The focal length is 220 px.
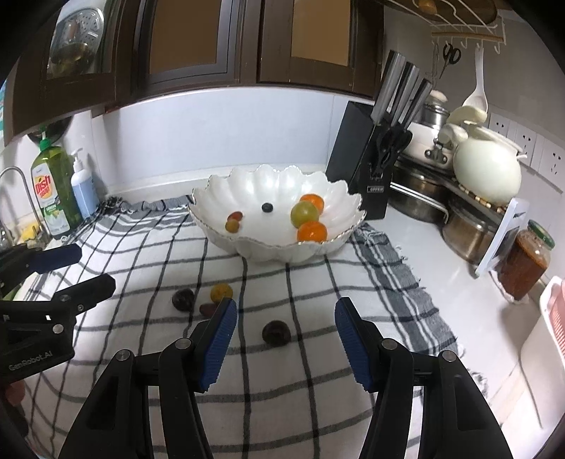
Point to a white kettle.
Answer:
[487,173]

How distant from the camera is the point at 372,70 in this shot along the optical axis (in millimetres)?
446

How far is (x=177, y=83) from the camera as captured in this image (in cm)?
41.7

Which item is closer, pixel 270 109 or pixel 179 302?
pixel 179 302

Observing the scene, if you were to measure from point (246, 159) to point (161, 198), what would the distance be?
0.740ft

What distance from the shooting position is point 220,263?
1.003 ft

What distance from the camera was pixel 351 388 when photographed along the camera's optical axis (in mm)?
170

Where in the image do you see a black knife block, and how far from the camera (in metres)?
(364, 159), 0.356 metres

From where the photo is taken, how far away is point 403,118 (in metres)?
0.302

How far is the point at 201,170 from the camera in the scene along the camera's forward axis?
0.465 m

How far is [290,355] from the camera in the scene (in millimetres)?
201

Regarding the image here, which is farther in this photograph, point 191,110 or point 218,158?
point 218,158

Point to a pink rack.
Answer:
(554,307)

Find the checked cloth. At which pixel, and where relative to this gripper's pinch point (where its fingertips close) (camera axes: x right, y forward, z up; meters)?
(318, 371), offset (0.031, 0.057, -0.090)

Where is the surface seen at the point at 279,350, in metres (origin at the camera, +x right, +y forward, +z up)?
(-0.006, 0.205, -0.110)

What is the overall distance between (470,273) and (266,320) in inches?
15.20

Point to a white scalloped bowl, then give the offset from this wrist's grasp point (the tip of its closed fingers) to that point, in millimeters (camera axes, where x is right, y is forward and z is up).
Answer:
(275,180), offset (-22, 323, 170)

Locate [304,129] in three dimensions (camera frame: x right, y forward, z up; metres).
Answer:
(0.046, 0.468, 0.270)

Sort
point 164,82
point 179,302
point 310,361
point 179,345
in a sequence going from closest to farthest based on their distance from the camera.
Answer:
point 179,345, point 310,361, point 179,302, point 164,82

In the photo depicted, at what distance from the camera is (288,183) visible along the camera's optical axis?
0.451 m

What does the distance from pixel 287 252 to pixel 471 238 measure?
37.0 cm

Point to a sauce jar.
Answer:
[524,261]

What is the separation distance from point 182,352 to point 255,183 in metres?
0.413
